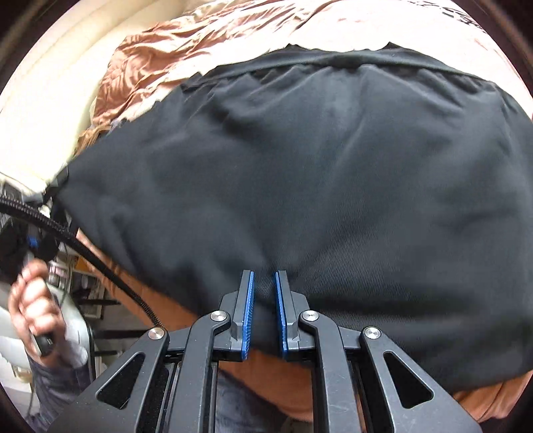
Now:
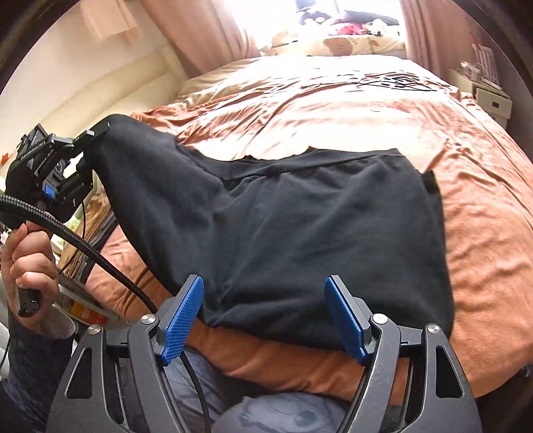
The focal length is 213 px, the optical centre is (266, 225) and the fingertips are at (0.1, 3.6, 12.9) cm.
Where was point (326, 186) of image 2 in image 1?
[442, 98]
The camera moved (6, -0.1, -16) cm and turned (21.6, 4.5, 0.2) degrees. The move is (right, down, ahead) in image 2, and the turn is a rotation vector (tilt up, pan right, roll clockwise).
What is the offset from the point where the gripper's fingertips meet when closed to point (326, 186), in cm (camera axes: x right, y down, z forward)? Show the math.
Same point in image 1: (442, 98)
Lens distortion: too large to triangulate
Estimated depth ≈ 32.7 cm
Right of the camera ≈ 9.6 cm
Down from the camera ≈ -6.2 cm
From the fingertips = (right, down, depth) - fingertips = (9.6, -6.2, 32.7) - (0.1, 3.6, 12.9) = (9.5, -9.8, 19.8) cm
Between the fingers? no
